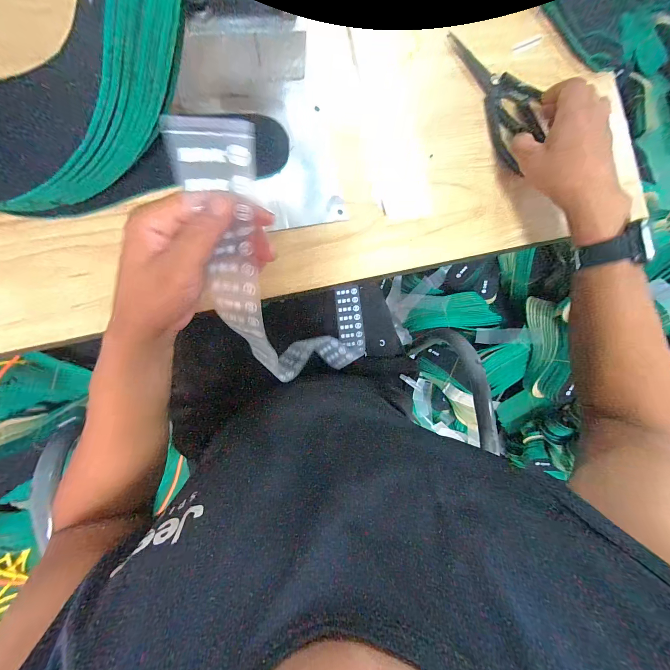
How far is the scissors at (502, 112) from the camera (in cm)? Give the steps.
Edge pixels: (453, 33), (509, 170)
True size parallel to the image plane ≈ 17.1 cm
Size in the image = √((509 − 453)² + (170 − 33)²) = 148 px
Focal length ≈ 290 px
Depth = focal length × true size / size in the image = 290 × 17.1 / 148 = 33.5 cm
